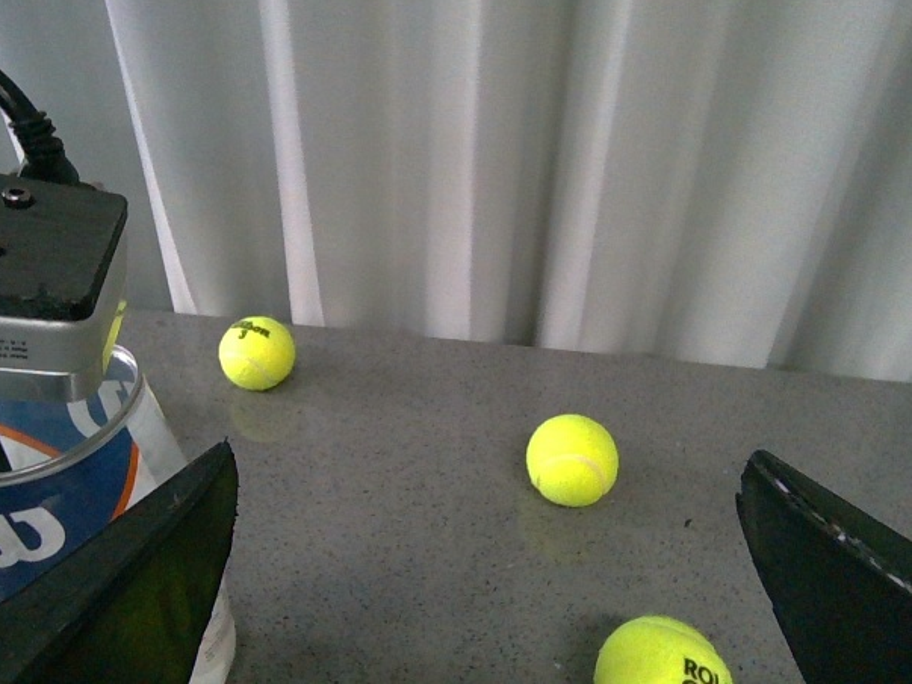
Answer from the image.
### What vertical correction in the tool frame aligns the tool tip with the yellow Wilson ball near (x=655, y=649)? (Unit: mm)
down by 217 mm

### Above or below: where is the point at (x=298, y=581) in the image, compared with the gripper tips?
below

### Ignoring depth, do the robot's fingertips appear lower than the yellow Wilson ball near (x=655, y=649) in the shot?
no

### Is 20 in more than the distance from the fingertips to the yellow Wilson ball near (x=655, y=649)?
yes

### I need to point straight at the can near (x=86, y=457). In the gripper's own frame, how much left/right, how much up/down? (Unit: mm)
left by 122 mm; down by 67 mm

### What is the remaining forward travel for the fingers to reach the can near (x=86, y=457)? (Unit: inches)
about 2.9 in

